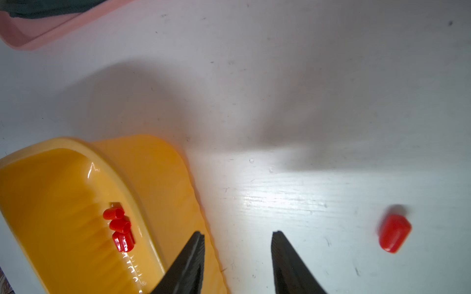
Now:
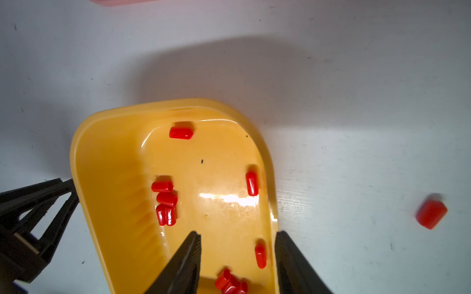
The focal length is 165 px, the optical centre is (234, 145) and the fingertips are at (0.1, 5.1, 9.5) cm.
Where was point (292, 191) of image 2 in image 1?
[231, 211]
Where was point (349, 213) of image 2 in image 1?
[297, 233]
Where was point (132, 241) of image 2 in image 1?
[91, 271]
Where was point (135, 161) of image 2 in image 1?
[84, 191]
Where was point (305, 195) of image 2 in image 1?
[246, 215]
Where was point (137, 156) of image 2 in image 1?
[85, 186]
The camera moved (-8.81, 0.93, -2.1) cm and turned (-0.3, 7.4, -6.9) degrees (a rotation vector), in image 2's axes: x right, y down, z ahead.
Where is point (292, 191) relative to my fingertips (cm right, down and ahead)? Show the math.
Same point in image 1: (231, 211)
Lens distortion: small
Without the rotation = (231, 211) rotated by (0.3, -7.4, 6.9) degrees = (202, 209)
Parallax in x = 202 - 292 = -90 px
Pixels from centre = 202 - 234 = -32 px
Depth = (focal length · move right - pixels from centre · move ahead) / parallax = (165 · (-8.81) - (-32) · (-2.1)) / (-90) = (-1453.65 - 67.2) / (-90) = -1520.85 / (-90) = 16.9 cm
Right of the camera ≈ 5.9 cm
Down from the camera ≈ 4.4 cm
From the fingertips = (right, down, depth) - fingertips = (5.9, 4.4, 16.9) - (0.1, 5.1, 9.5) = (5.8, -0.7, 7.4) cm
Between the fingers? no
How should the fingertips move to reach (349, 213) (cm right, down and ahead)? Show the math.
Same point in image 1: (297, 233)
Lens distortion: small
Without the rotation = (297, 233) rotated by (0.3, -7.4, 6.9) degrees = (263, 234)
Parallax in x = 263 - 349 = -86 px
Pixels from centre = 263 - 234 = 29 px
Depth = (focal length · move right - pixels from centre · move ahead) / parallax = (165 · (-8.81) - 29 · (-2.1)) / (-86) = (-1453.65 - (-60.9)) / (-86) = -1392.75 / (-86) = 16.2 cm
Right of the camera ≈ 11.2 cm
Down from the camera ≈ 6.2 cm
From the fingertips = (right, down, depth) - fingertips = (11.2, 6.2, 16.2) - (0.1, 5.1, 9.5) = (11.1, 1.1, 6.7) cm
Between the fingers? no
